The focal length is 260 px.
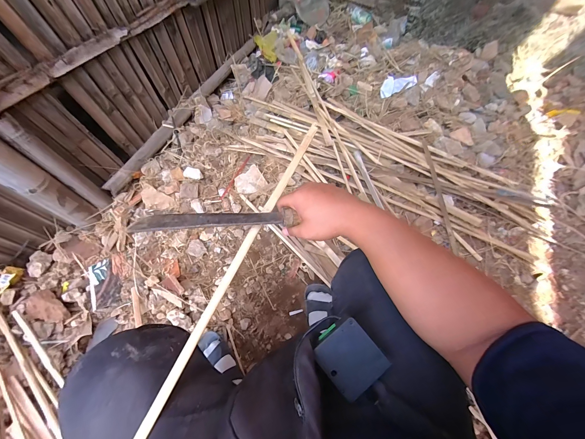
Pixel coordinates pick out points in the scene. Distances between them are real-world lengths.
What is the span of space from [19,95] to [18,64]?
0.216 ft

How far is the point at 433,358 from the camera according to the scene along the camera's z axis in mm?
330

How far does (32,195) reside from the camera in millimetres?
637

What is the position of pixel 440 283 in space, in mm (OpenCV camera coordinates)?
(172, 75, 298)

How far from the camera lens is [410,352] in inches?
13.50

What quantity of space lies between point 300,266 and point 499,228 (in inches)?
28.63

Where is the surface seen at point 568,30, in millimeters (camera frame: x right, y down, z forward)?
(1224, -839, 1132)

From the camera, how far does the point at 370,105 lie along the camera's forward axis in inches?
41.71

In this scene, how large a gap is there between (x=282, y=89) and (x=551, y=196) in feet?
3.663

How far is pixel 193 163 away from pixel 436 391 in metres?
0.893

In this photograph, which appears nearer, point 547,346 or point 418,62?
point 547,346

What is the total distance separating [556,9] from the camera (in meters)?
1.113

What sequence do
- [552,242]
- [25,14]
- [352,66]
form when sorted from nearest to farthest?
[25,14] → [552,242] → [352,66]

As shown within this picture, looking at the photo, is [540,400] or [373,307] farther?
[373,307]

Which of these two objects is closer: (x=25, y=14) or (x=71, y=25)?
(x=25, y=14)

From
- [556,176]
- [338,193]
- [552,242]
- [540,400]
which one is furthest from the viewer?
[556,176]

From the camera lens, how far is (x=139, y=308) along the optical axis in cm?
72.3

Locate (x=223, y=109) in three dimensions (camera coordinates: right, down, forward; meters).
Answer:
(-0.280, -0.443, 1.033)

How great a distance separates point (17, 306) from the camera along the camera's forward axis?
66.7cm

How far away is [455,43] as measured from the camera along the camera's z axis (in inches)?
50.65

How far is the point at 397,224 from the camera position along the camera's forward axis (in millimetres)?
324

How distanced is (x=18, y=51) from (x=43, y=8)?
0.113 m

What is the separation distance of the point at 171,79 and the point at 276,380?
1009 mm
